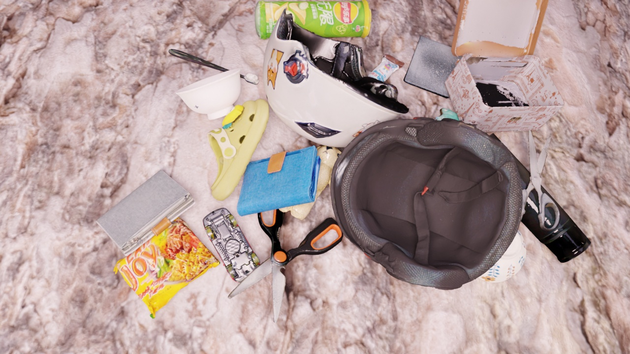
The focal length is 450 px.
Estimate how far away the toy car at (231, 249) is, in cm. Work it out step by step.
Opposite edges: (211, 212), (248, 275)
Actual span ~ 11.5 cm
Apparent span = sqrt((248 - 211)**2 + (275 - 212)**2) = 73 px
Depth = focal length * actual span / apparent span = 450 * 11.5 / 73 = 70.9 cm
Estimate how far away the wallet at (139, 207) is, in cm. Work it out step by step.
Opposite edges: (111, 239), (180, 185)
Actual span ~ 13.8 cm
Apparent span = sqrt((180 - 111)**2 + (239 - 185)**2) = 88 px
Depth = focal length * actual span / apparent span = 450 * 13.8 / 88 = 70.6 cm
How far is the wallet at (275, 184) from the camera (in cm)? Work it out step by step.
Opposite edges: (240, 189), (319, 173)
Actual span ~ 12.7 cm
Apparent span = sqrt((319 - 240)**2 + (189 - 173)**2) = 81 px
Depth = focal length * actual span / apparent span = 450 * 12.7 / 81 = 70.6 cm
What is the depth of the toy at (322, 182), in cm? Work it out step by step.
Opposite edges: (334, 147), (292, 216)
Actual span ~ 13.4 cm
Apparent span = sqrt((334 - 292)**2 + (216 - 147)**2) = 81 px
Depth = focal length * actual span / apparent span = 450 * 13.4 / 81 = 74.4 cm
